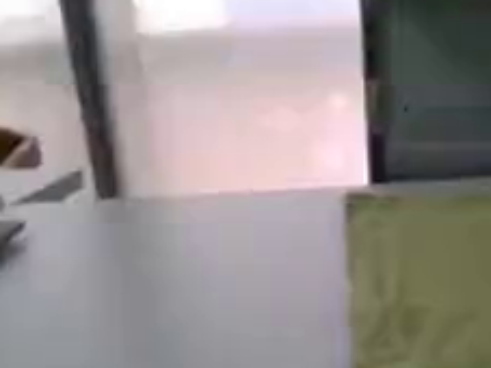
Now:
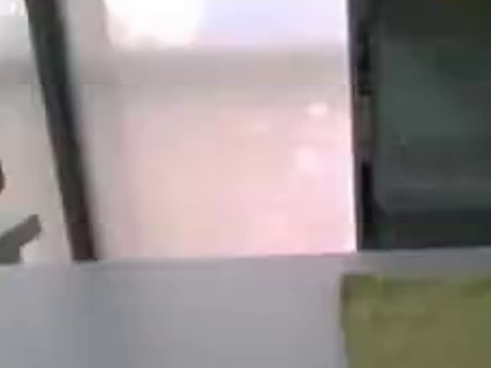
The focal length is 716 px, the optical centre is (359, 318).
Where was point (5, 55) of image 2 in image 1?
[40, 41]
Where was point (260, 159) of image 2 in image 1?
[279, 134]
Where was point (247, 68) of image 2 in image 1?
[266, 48]
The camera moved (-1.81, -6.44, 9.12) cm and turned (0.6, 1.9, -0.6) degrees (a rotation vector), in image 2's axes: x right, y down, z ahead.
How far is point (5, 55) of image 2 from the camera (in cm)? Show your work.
Same point in image 1: (40, 41)
Lens distortion: small
Corrected for the turn = (40, 41) rotated by (-0.6, -1.9, 0.6) degrees = (15, 42)
Disparity in y = 42 - 55 = -13 px
Pixels from centre = 42 - 318 = -276 px
Depth = (focal length * move down - pixels from centre * move ahead) / disparity = (716 * (-6.44) - (-276) * 9.12) / (-13) = (-4611.04 - (-2517.12)) / (-13) = -2093.92 / (-13) = 161.1 cm
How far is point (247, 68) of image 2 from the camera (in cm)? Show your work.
Same point in image 1: (266, 48)
Lens distortion: small
Corrected for the turn = (266, 48) rotated by (-0.6, -1.9, 0.6) degrees = (245, 54)
Disparity in y = 54 - 68 = -14 px
Pixels from centre = 54 - 318 = -264 px
Depth = (focal length * move down - pixels from centre * move ahead) / disparity = (716 * (-6.44) - (-264) * 9.12) / (-14) = (-4611.04 - (-2407.68)) / (-14) = -2203.36 / (-14) = 157.4 cm
